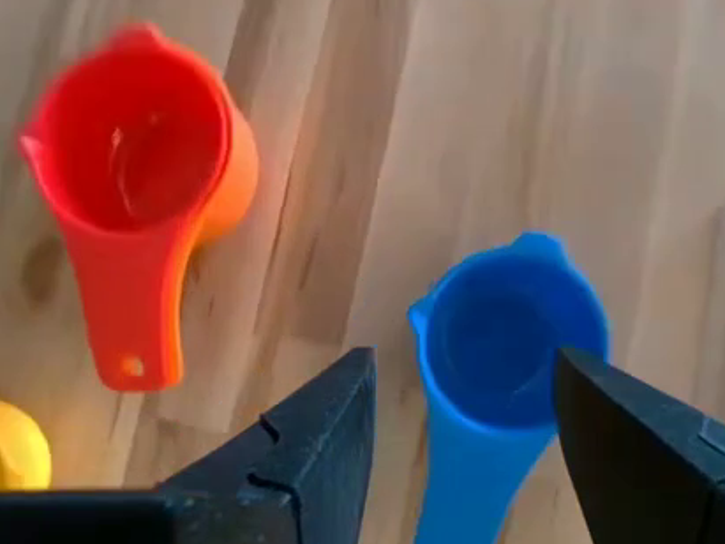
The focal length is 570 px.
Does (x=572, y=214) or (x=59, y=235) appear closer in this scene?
(x=572, y=214)

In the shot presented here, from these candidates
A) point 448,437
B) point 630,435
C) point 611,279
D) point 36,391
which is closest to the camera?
point 630,435

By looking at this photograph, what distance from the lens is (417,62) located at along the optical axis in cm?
28.8

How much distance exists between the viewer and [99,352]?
0.23m

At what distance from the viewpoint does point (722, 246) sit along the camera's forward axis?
26.3 cm

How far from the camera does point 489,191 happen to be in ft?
0.91

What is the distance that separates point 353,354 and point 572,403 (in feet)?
0.12

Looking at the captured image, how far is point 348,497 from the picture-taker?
8.0cm

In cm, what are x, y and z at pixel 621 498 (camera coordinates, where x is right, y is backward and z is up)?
(3.6, -7.6, -3.1)

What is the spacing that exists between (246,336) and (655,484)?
23.3 cm

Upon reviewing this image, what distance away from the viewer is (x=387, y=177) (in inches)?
11.16

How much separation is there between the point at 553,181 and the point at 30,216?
260 millimetres

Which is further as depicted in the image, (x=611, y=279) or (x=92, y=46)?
(x=92, y=46)

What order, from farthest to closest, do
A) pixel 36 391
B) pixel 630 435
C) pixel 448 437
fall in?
pixel 36 391, pixel 448 437, pixel 630 435

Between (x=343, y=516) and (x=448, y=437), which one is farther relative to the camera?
(x=448, y=437)

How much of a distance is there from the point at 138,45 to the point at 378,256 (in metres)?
0.14

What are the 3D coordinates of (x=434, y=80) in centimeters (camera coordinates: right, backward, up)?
(3.7, -28.7, 9.7)

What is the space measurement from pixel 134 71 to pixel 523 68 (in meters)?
0.18

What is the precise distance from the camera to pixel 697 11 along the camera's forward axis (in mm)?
277

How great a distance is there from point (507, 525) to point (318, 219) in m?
0.17

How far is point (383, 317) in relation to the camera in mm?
276

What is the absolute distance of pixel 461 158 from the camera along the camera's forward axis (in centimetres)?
28.1

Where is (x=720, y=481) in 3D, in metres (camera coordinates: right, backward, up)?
(0.037, -0.056, -0.022)
